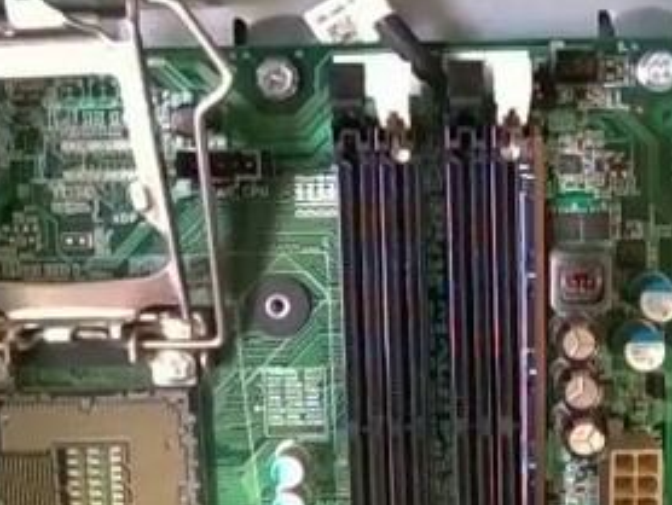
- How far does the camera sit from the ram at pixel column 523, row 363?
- 17 centimeters
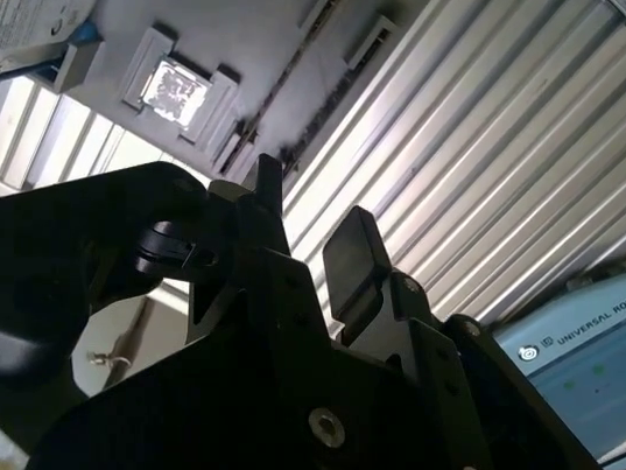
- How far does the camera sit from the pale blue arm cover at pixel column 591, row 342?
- 39 centimeters
